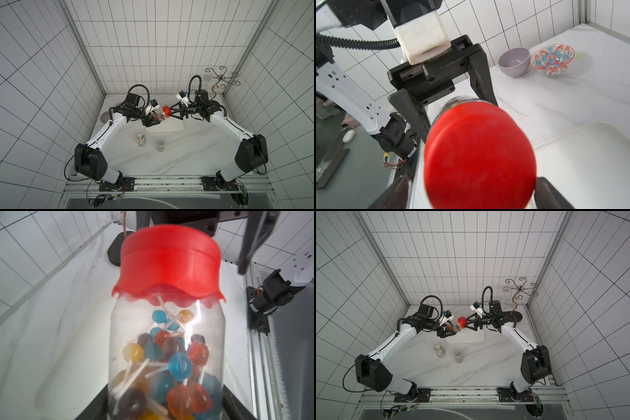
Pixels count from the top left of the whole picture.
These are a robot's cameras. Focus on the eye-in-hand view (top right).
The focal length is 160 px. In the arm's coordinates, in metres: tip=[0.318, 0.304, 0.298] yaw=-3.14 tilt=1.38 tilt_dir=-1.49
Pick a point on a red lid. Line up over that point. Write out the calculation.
Red lid: pixel (479, 164)
Going straight down, the gripper lands at: (471, 186)
Offset right in the picture: about 0.012 m
Offset up in the picture: about 0.001 m
Picture right, in the arm's axes = (cos(yaw), sin(yaw)) = (cos(-3.14), sin(-3.14)) = (-1.000, -0.002)
Picture up, in the arm's axes = (-sin(yaw), cos(yaw)) = (0.002, -1.000)
Move = offset right * picture right + offset up * picture up = 0.012 * (-1.000, -0.002) + 0.001 * (0.002, -1.000) = (-0.012, -0.001) m
Goal = tip + move = (0.318, 0.304) + (-0.012, -0.001) = (0.306, 0.303) m
Distance to move = sqrt((-0.012)^2 + (-0.001)^2) = 0.012 m
Lined up before moving (within 0.02 m)? 0.012 < 0.02, so yes
